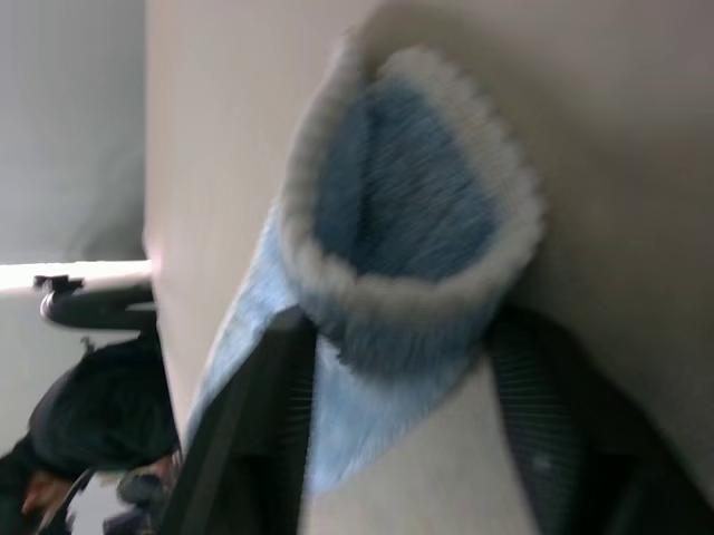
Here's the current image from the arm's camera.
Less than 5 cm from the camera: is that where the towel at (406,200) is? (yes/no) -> No
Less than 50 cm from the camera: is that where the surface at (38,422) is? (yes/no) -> No
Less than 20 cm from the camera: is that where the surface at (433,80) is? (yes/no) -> Yes
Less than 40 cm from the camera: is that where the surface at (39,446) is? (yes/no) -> No
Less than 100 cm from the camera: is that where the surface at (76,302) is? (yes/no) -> Yes
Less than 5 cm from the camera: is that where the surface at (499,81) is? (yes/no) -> No
